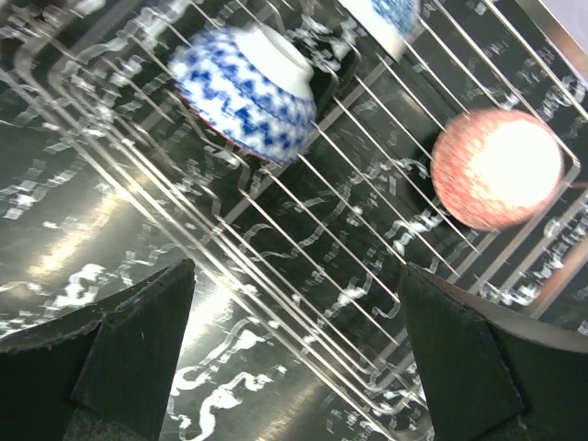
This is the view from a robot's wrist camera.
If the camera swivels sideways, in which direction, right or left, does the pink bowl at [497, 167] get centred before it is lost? right
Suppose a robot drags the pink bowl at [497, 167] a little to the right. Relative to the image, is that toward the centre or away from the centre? away from the centre
